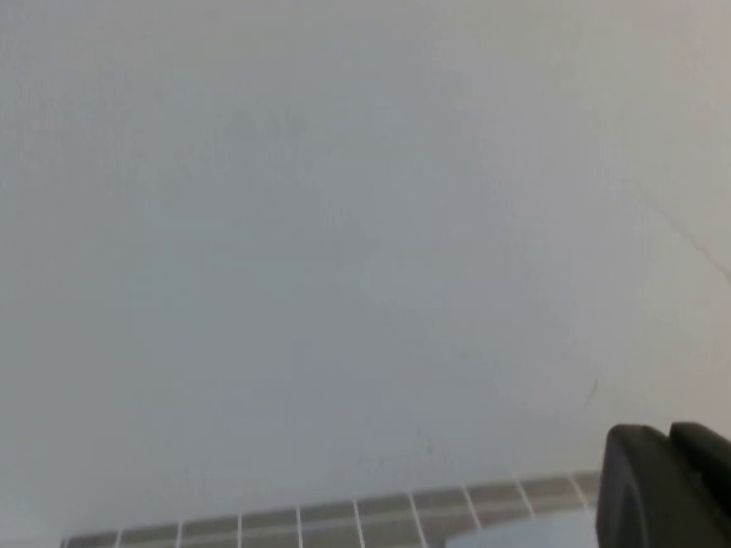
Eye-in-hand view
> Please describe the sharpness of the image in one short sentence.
The image is rather soft and lacks fine detail.
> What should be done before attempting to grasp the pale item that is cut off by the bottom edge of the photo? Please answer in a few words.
Obtain a fuller view of it.
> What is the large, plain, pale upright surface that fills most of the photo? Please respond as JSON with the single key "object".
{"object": "wall"}
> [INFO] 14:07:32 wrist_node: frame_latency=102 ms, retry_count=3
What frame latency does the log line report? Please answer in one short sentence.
The reported frame latency is 102 ms.
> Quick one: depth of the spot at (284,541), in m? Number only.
0.635
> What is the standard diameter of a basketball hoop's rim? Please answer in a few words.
18 inches (about 46 cm)
